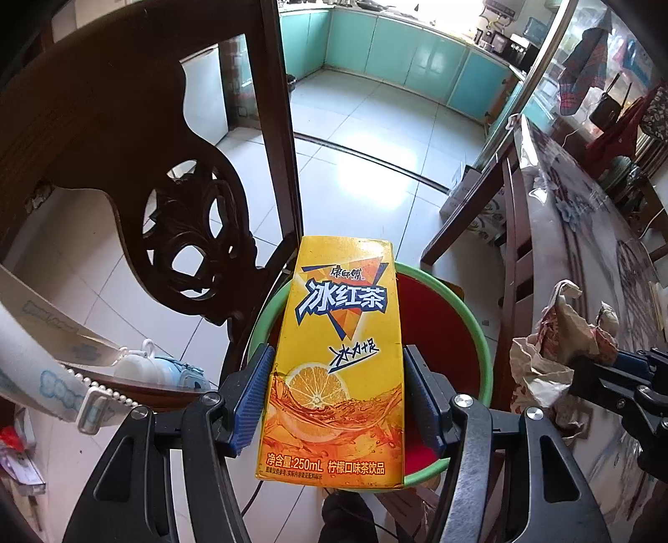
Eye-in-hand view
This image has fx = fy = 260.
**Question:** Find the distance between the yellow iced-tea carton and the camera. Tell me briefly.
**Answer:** 8.7 cm or so.

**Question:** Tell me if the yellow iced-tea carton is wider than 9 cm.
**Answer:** Nope

